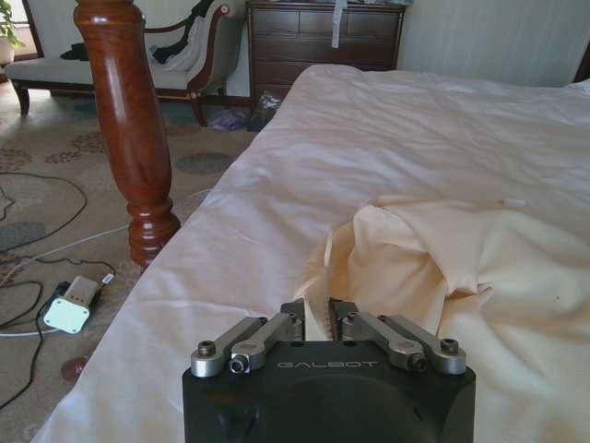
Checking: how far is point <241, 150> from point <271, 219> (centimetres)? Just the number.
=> 215
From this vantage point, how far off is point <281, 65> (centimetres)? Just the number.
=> 289
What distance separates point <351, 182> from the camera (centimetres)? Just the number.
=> 54
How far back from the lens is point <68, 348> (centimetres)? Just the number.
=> 102
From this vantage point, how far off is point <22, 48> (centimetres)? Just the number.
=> 447
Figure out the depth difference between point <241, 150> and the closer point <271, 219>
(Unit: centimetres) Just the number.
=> 206
